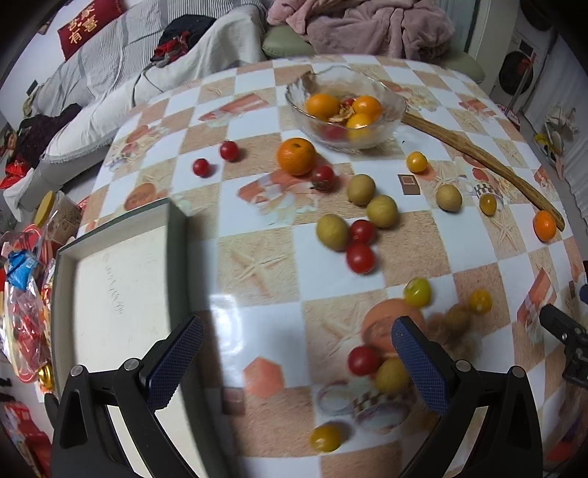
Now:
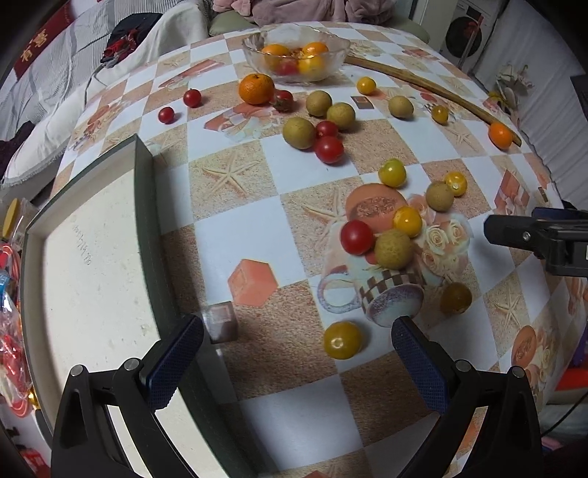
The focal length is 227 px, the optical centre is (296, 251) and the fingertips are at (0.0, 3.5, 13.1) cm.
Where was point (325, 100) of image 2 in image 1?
[367, 191]
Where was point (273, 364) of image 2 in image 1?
[269, 439]
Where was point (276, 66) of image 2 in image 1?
[321, 131]
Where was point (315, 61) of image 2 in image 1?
[364, 132]
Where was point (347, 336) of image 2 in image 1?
[329, 439]
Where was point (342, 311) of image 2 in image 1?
[335, 414]
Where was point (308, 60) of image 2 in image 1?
[357, 130]
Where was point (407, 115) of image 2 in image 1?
[454, 209]
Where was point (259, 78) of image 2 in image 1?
[300, 147]
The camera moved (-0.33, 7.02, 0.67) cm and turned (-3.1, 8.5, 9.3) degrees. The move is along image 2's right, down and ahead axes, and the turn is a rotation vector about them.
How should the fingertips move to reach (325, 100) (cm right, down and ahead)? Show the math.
In image 1: (367, 191)
Lens distortion: too large to triangulate
Estimated depth ≈ 17.1 cm
Right of the camera ≈ 2.6 cm
Down from the camera ≈ -13.5 cm
Offset = (right, down, depth) - fingertips = (2.6, -13.5, 17.1) - (0.0, 3.5, 13.1) = (2.6, -17.0, 4.0) cm
If I closed now, would that point be between the fingertips? no
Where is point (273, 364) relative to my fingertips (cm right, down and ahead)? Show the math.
In image 1: (269, 439)
Lens distortion: too large to triangulate
Estimated depth ≈ 12.6 cm
Right of the camera ≈ -1.4 cm
Down from the camera ≈ 6.9 cm
Offset = (right, down, depth) - fingertips = (-1.4, 6.9, 12.6) - (0.0, 3.5, 13.1) = (-1.4, 3.4, -0.5) cm
If I closed now, would that point be between the fingertips? no
